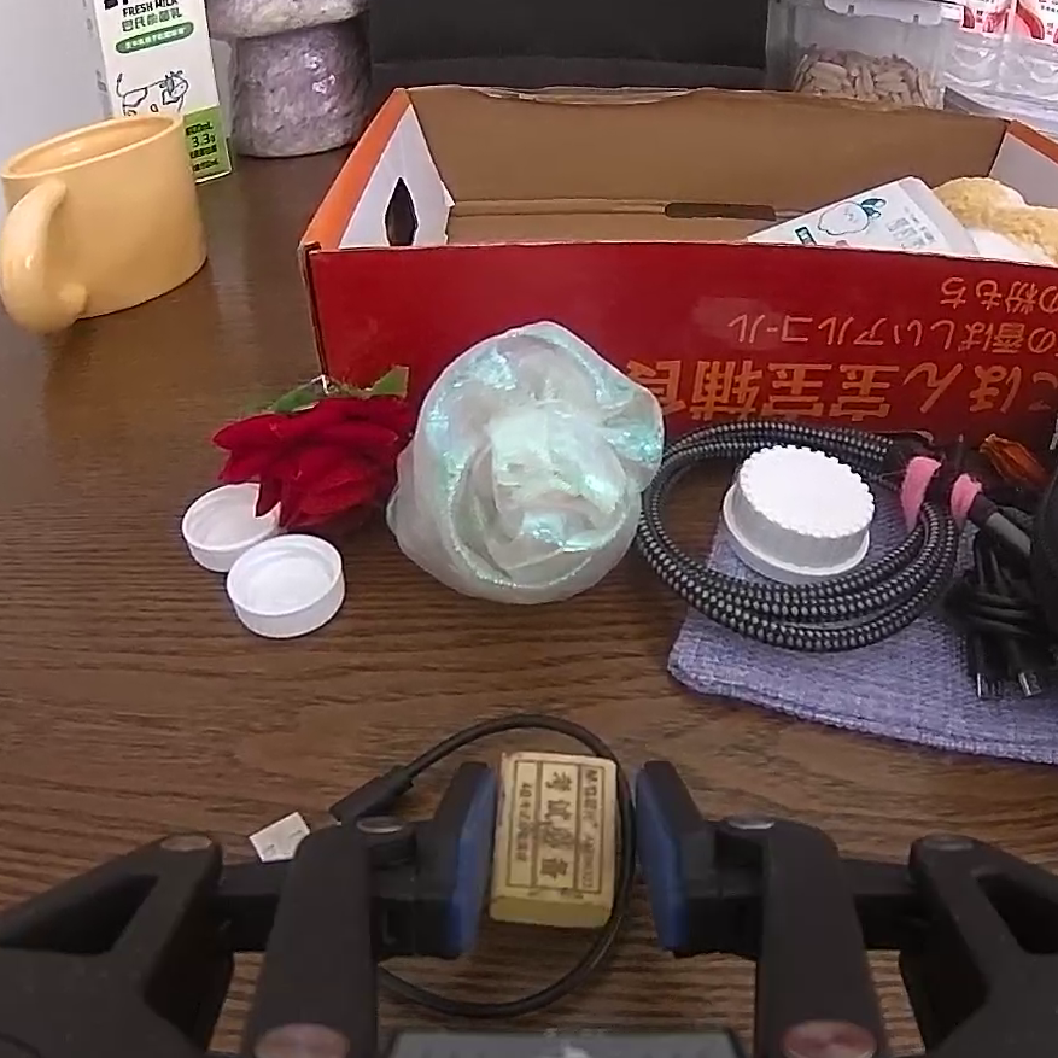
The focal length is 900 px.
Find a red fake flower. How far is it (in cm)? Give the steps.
Position in the image: (321, 457)
Endpoints: (297, 407), (350, 517)
Span in pixels = sqrt((350 - 297)^2 + (517 - 407)^2) = 122 px
True span ≈ 3.2 cm
Distance from the camera = focal length * true span / span in pixels = 900 * 3.2 / 122 = 23.6 cm
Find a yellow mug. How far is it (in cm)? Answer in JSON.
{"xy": [104, 216], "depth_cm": 34.1}
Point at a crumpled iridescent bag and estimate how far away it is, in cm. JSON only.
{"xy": [526, 469], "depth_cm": 19.1}
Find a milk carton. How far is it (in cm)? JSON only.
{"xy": [152, 11], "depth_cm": 43.8}
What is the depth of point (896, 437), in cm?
27.3
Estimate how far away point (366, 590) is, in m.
0.230
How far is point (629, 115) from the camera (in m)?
0.407
